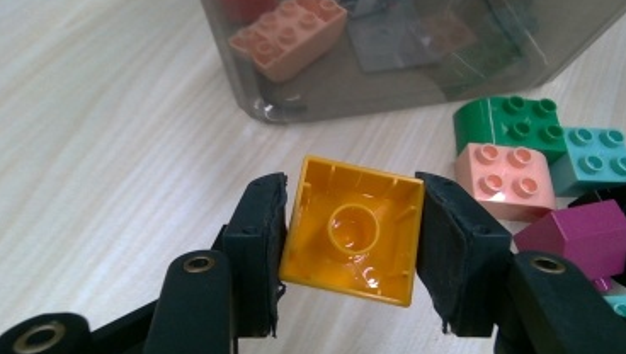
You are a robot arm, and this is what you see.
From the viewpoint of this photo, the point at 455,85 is 20 cm away.
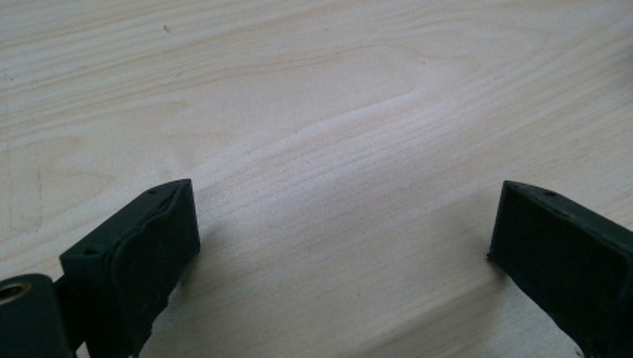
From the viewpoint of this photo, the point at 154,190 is 8 cm away.
